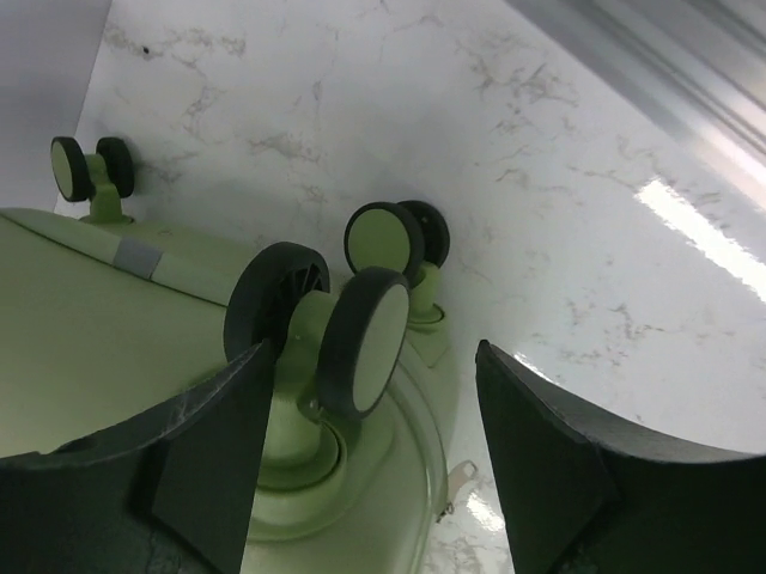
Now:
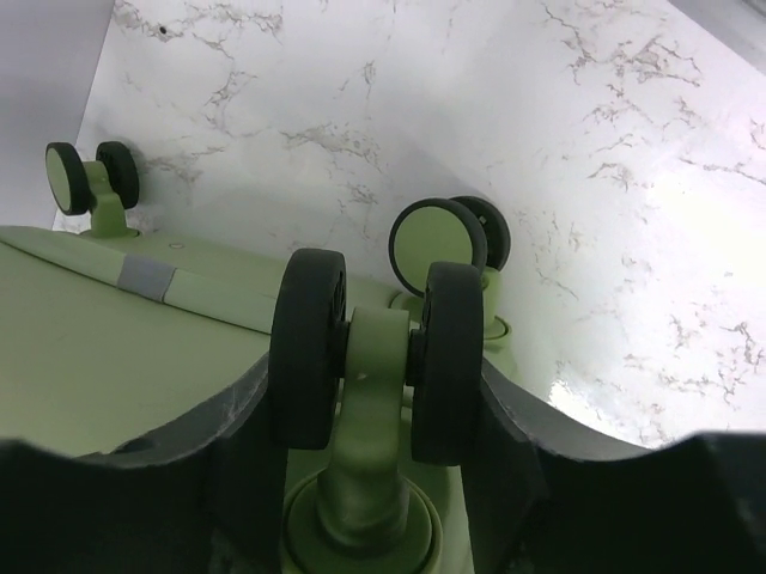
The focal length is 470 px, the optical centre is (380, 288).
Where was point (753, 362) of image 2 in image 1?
[632, 338]
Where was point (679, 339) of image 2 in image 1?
[574, 318]
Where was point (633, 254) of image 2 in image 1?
[534, 246]
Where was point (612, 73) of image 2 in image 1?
[510, 94]
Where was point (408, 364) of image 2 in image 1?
moved
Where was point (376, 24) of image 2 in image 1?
[322, 49]
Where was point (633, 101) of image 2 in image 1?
[528, 117]
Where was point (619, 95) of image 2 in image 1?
[516, 112]
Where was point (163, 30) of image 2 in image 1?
[146, 50]
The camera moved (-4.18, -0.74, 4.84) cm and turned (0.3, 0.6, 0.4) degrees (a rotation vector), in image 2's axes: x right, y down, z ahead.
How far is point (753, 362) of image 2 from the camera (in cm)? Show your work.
In image 1: (632, 338)
Lens distortion: small
With the camera's turn undone = (632, 338) rotated by (-0.3, -0.6, -0.4) degrees = (626, 338)
Shift in x = 626 − 753 = -127 px
Pixels from centre = 626 − 380 = 246 px
Depth = (focal length × move right − pixels from centre × move ahead) ÷ shift = (470 × (-4.18) − 246 × 4.84) ÷ (-127) = (-1964.6 − 1190.64) ÷ (-127) = -3155.24 ÷ (-127) = 24.8 cm
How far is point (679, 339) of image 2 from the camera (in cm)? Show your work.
In image 1: (574, 318)
Lens distortion: small
With the camera's turn undone = (574, 318) rotated by (-0.3, -0.6, -0.4) degrees = (569, 319)
Shift in x = 569 − 679 = -110 px
Pixels from centre = 569 − 380 = 189 px
Depth = (focal length × move right − pixels from centre × move ahead) ÷ shift = (470 × (-4.18) − 189 × 4.84) ÷ (-110) = (-1964.6 − 914.76) ÷ (-110) = -2879.36 ÷ (-110) = 26.2 cm
